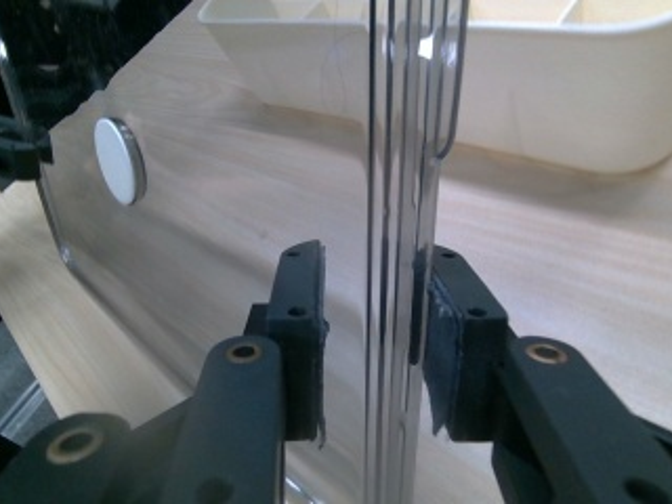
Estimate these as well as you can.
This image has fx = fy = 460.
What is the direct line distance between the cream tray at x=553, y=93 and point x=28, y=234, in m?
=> My estimate is 0.429 m.
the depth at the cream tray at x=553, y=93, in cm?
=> The depth is 17.7 cm.
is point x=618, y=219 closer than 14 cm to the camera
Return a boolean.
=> false
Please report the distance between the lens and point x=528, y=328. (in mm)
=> Looks like 177 mm.
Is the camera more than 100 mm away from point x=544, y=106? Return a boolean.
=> true
